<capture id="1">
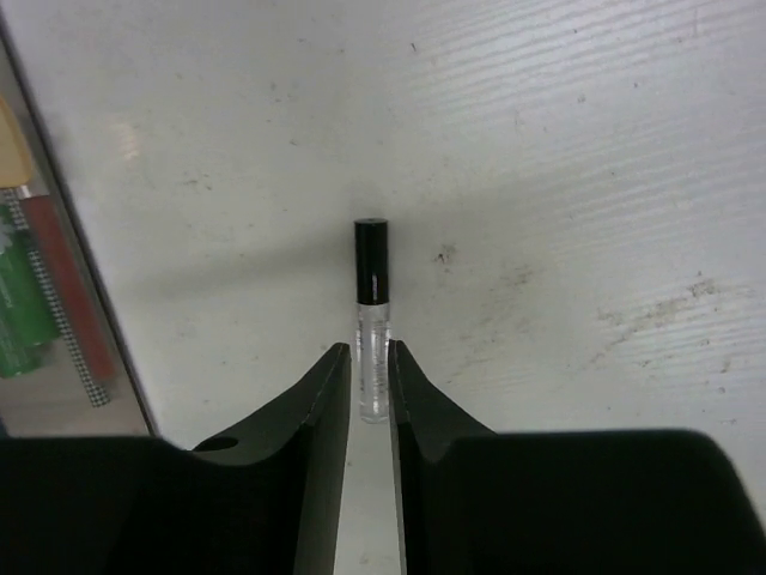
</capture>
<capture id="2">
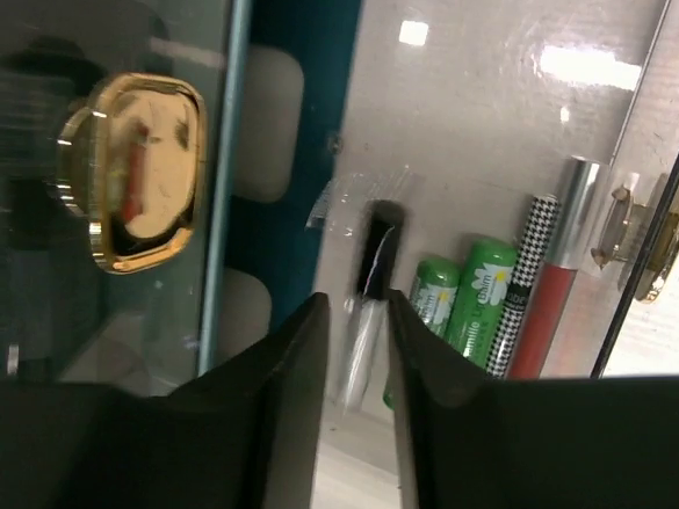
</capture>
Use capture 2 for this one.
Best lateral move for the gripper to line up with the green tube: right.
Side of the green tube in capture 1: left.
